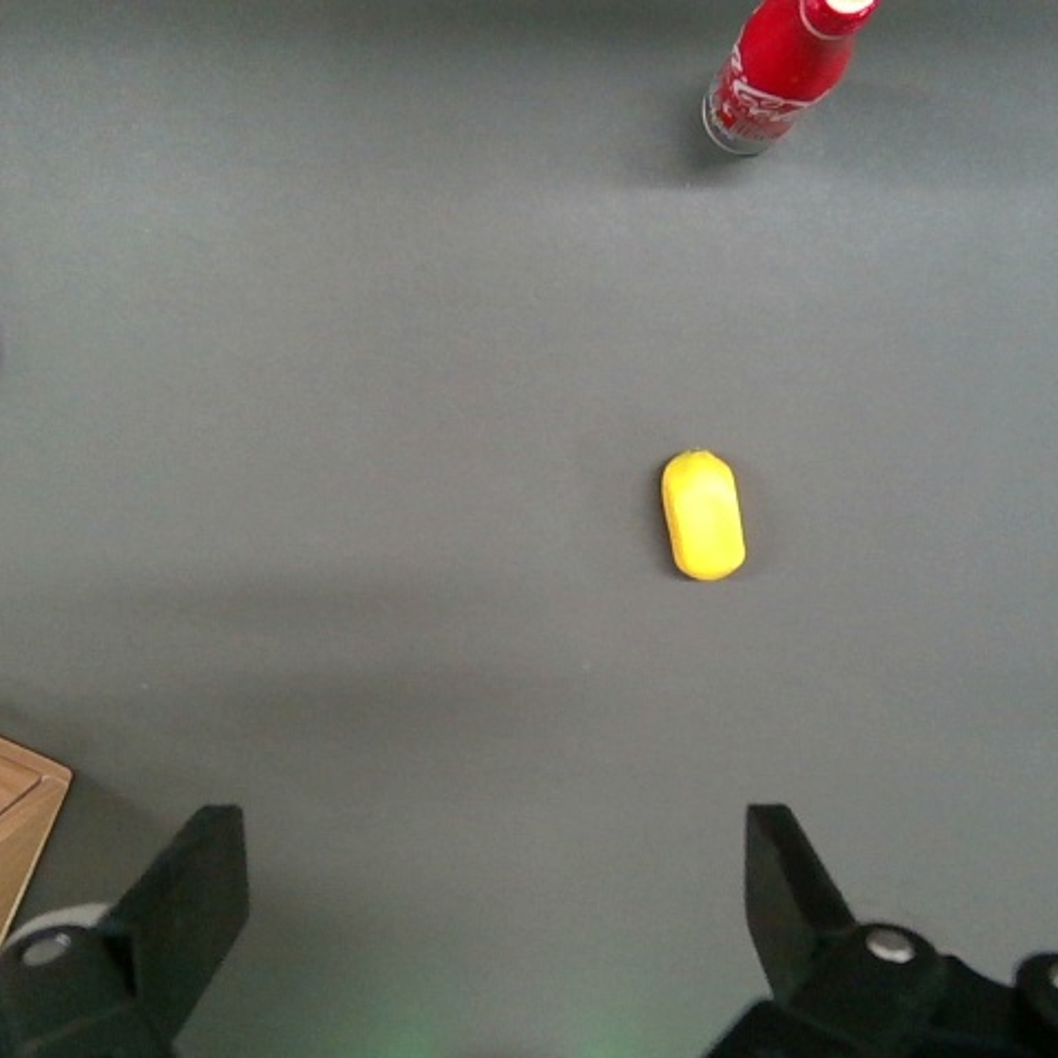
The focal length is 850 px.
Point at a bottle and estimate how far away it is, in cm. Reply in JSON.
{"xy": [790, 56], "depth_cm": 36.8}
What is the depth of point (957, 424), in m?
0.55
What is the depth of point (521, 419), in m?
0.54
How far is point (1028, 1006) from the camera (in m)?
0.09
